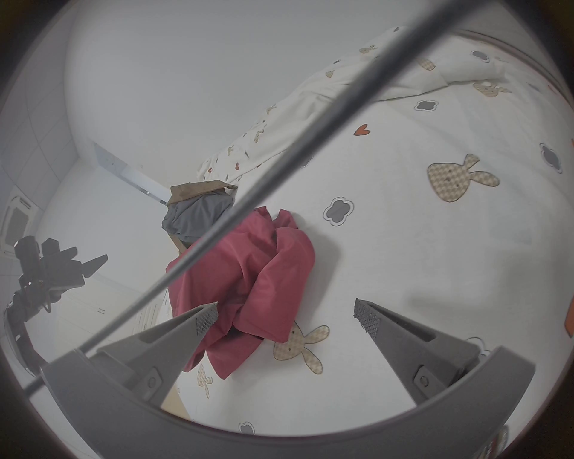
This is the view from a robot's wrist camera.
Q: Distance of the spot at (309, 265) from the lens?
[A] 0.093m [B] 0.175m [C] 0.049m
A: [B]
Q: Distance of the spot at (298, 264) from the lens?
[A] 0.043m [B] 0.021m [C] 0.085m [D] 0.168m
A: [D]
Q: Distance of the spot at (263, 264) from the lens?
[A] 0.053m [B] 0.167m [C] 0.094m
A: [B]
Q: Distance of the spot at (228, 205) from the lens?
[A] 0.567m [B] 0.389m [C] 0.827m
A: [A]
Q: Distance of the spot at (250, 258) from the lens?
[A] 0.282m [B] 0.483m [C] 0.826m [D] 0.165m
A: [D]
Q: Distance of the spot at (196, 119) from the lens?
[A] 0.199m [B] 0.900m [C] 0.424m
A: [B]
